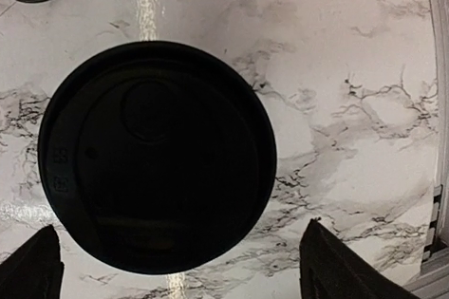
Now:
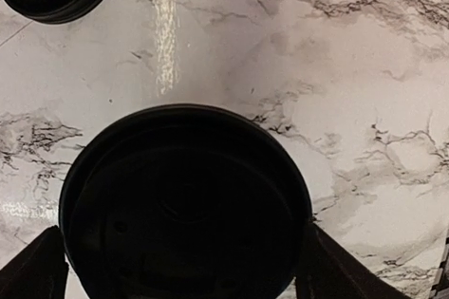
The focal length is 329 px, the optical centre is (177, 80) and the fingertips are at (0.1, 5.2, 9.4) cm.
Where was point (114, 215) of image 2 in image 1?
[84, 143]
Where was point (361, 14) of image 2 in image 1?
out of view
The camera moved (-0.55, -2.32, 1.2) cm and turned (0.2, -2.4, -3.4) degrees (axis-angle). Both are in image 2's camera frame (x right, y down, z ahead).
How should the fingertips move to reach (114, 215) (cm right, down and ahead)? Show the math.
In image 1: (84, 143)
Lens distortion: too large to triangulate
Estimated depth: about 9.4 cm
Right of the camera: about -1.9 cm
Down from the camera: about 4.2 cm
From the fingertips = (right, down, depth) - fingertips = (-1.9, 4.2, 9.4) - (0.1, 5.2, 9.4) = (-2.0, -1.0, 0.0) cm
Between the fingers? maybe
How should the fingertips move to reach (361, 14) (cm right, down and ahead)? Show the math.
In image 1: out of view, so can't triangulate
Estimated depth: about 19.8 cm
Right of the camera: about 12.6 cm
Down from the camera: about -4.5 cm
From the fingertips = (right, down, depth) - fingertips = (12.6, -4.5, 19.8) - (0.1, 5.2, 9.4) = (12.5, -9.7, 10.4) cm
Between the fingers? no
